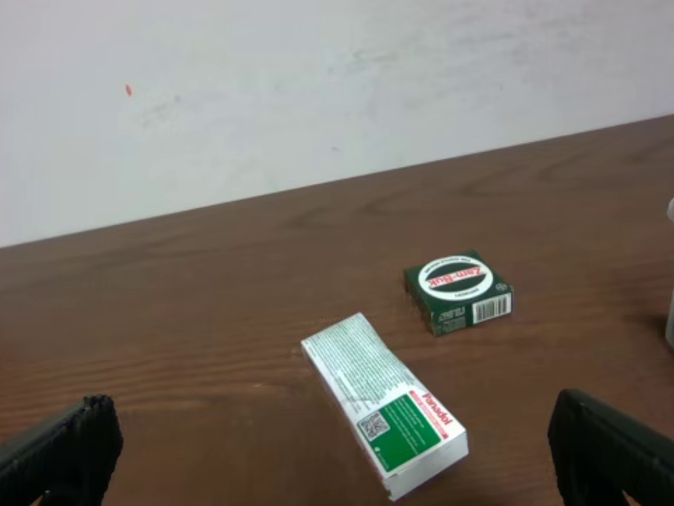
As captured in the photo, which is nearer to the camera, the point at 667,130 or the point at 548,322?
the point at 548,322

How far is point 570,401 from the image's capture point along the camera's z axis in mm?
89

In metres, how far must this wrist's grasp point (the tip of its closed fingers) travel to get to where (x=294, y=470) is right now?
0.198

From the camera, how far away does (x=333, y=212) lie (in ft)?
1.770

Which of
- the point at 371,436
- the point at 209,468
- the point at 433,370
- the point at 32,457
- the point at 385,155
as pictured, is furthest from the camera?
the point at 385,155

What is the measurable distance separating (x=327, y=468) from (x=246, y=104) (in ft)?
1.428

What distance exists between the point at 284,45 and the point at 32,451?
528mm

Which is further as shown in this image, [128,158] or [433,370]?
[128,158]

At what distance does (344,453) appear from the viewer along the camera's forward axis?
0.272 metres

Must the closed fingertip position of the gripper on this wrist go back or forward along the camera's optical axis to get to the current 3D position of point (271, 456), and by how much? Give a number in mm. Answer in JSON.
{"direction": "forward", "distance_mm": 183}

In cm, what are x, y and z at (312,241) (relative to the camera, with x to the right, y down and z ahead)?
(-2.7, -1.3, 49.1)

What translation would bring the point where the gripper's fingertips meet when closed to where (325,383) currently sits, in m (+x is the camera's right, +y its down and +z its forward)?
(-0.004, 0.048, 0.193)

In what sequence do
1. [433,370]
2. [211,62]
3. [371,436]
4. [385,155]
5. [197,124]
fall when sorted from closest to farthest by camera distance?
[371,436]
[433,370]
[211,62]
[197,124]
[385,155]

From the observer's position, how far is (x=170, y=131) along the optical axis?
0.565 meters

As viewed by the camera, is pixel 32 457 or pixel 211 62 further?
pixel 211 62

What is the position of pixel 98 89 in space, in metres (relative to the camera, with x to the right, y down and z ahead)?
(-0.285, -0.196, 0.533)

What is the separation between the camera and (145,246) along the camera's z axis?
554 millimetres

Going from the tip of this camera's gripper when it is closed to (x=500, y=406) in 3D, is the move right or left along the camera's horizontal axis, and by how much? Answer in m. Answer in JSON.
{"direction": "right", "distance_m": 0.104}

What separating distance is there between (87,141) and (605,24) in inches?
25.14

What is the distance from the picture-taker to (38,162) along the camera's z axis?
57.3cm

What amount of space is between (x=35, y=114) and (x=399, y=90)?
1.461ft

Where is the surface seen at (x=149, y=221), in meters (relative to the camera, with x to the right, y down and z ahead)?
(-0.258, -0.044, 0.618)

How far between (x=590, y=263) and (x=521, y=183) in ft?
0.528

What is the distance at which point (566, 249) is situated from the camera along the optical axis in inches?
15.75

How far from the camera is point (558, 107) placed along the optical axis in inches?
22.85

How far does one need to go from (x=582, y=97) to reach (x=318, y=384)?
50.0 centimetres

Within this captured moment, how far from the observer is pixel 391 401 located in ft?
0.857
